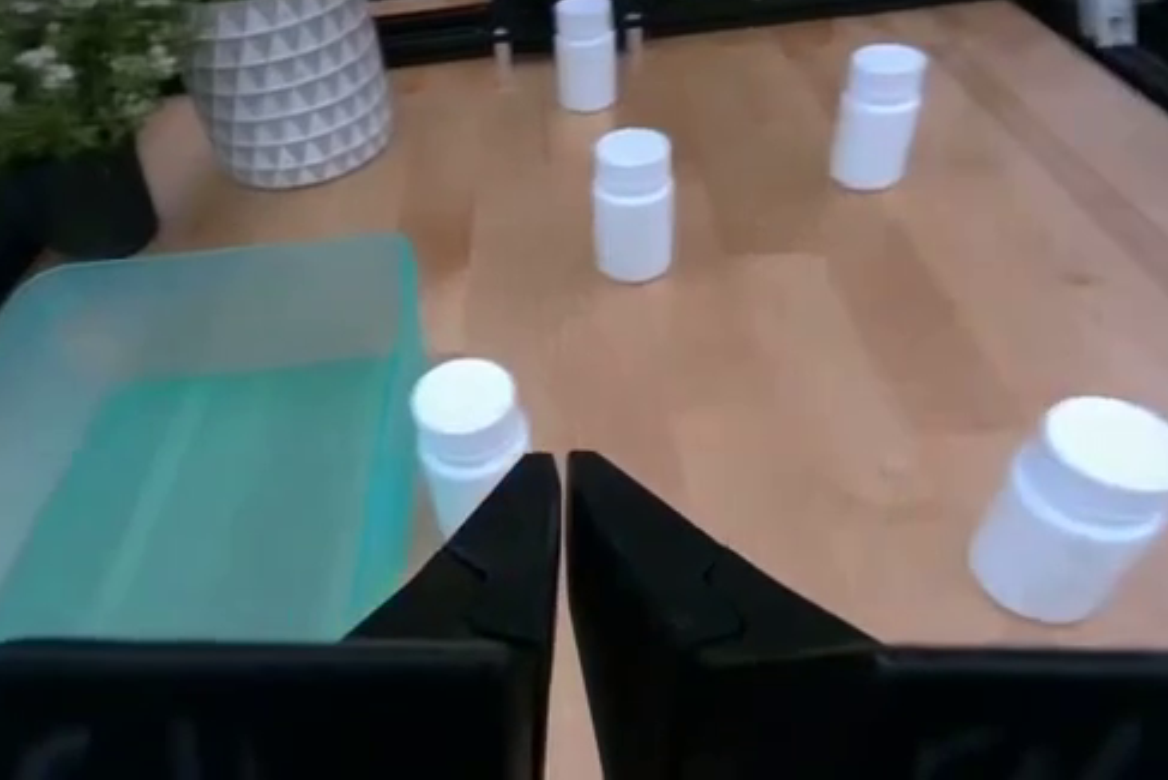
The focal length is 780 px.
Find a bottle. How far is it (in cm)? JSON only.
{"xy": [1104, 469], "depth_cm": 21.6}
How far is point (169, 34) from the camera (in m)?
0.414
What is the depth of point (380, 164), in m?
0.540
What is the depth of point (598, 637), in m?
0.089
